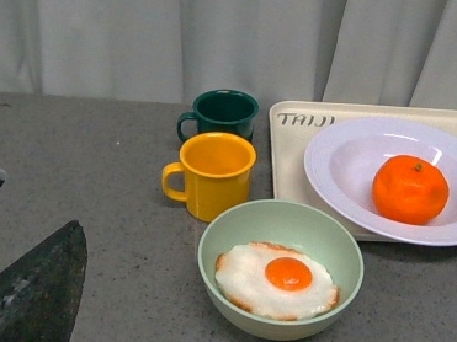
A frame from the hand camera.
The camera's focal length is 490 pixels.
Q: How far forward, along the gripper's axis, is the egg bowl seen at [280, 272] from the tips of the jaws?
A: 23.8 cm.
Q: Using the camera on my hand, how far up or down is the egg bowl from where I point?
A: Just 23.9 cm down.
